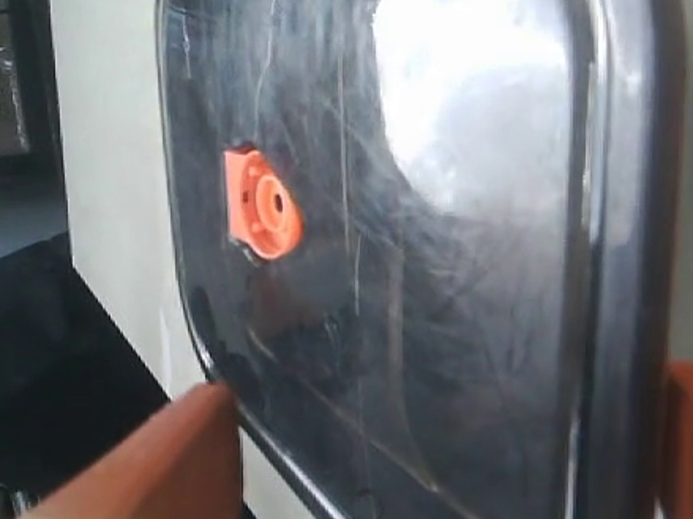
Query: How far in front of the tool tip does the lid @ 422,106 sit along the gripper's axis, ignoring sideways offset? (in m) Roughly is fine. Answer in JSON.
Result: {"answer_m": 0.04}
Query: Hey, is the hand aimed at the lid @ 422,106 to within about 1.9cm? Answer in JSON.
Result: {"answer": false}
